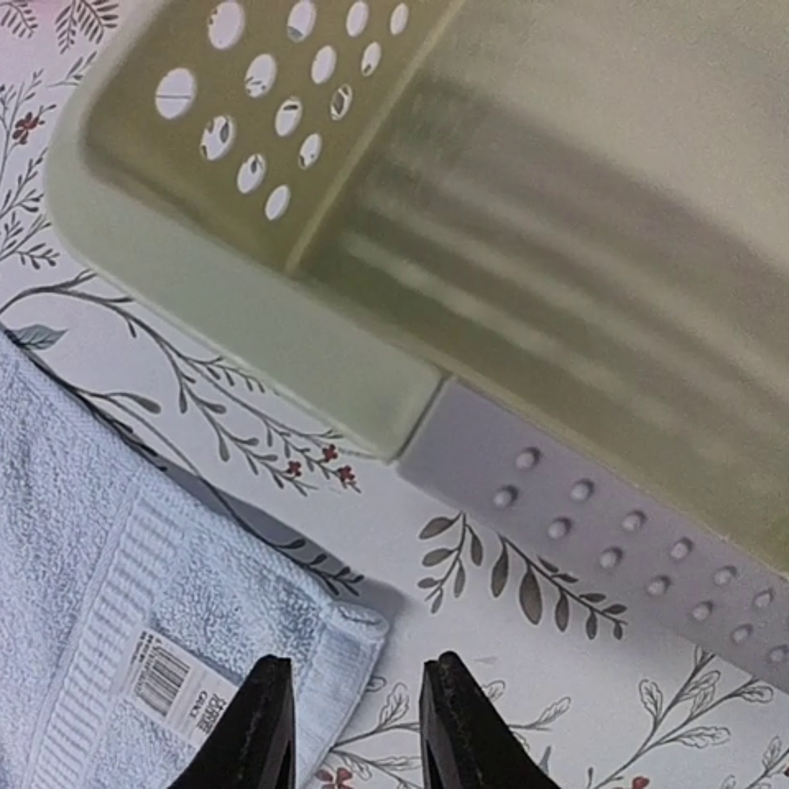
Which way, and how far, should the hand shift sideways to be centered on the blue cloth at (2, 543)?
119 millimetres to the left, approximately.

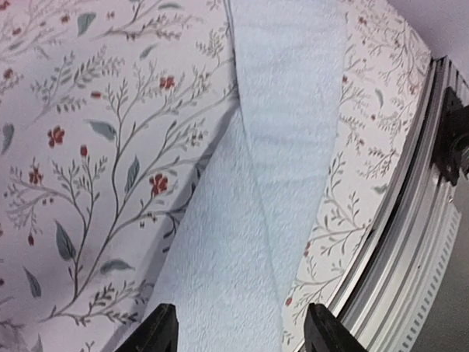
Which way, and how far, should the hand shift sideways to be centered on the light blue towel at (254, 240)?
10 millimetres to the right, approximately.

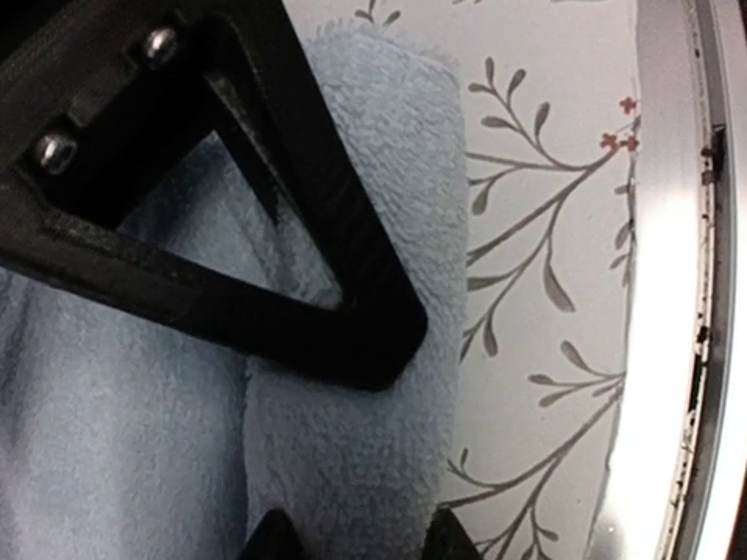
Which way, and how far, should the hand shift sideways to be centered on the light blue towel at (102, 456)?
66 millimetres to the left, approximately.

